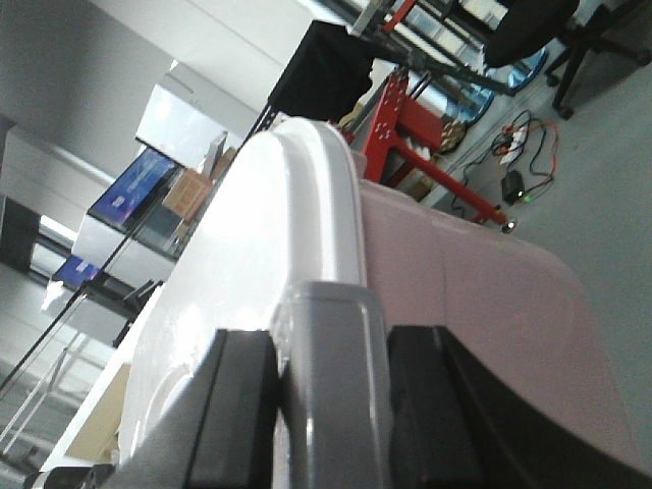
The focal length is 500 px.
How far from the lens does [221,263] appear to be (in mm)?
185

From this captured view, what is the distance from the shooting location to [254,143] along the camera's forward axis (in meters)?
0.21

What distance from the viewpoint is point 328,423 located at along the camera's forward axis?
0.09 metres

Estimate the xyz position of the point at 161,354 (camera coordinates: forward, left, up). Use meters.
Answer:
(0.259, 0.084, -0.064)

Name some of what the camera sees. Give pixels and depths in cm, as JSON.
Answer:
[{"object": "bin", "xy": [457, 286], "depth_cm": 14.5}]

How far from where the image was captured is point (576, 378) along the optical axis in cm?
20.9

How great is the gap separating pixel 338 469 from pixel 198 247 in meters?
0.17

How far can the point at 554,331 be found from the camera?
195 millimetres

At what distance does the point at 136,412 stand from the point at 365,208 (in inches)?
9.36

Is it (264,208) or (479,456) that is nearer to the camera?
(479,456)

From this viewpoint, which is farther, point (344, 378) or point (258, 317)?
point (258, 317)

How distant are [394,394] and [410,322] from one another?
38mm

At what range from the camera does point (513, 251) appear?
0.19 metres

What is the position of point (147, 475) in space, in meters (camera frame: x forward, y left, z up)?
(0.069, 0.024, -0.033)

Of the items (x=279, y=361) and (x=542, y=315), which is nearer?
(x=279, y=361)

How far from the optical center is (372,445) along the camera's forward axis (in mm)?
89

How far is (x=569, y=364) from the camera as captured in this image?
8.10 inches

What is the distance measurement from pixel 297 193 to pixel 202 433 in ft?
0.25
